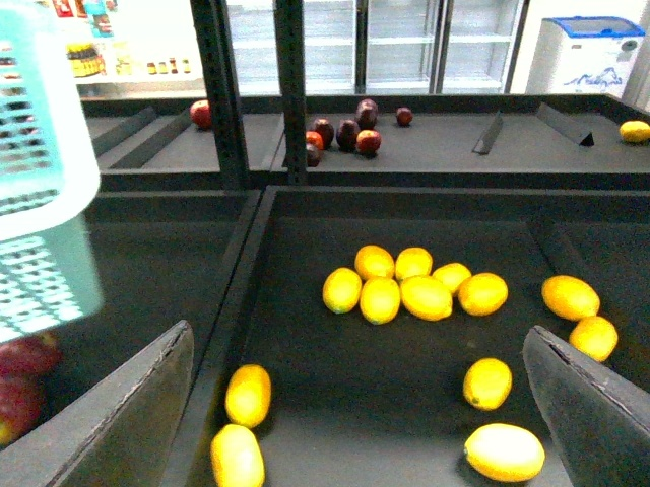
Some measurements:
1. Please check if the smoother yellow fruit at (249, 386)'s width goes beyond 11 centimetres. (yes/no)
no
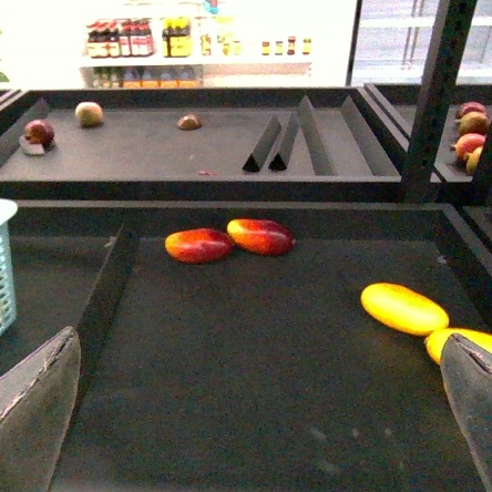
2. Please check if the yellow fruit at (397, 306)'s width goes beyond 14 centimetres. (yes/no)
no
